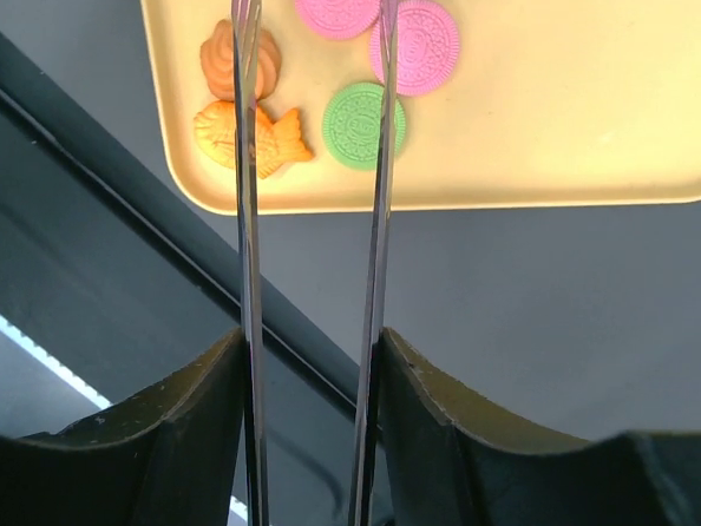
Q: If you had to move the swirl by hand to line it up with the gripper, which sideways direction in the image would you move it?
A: Right
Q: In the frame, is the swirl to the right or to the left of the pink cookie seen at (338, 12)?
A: Left
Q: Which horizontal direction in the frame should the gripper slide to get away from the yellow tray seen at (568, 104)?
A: Left
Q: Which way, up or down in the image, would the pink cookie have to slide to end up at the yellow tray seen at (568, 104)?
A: Down
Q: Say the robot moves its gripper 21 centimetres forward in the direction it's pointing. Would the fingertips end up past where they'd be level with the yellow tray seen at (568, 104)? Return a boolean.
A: True
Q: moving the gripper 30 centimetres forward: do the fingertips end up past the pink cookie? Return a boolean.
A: True
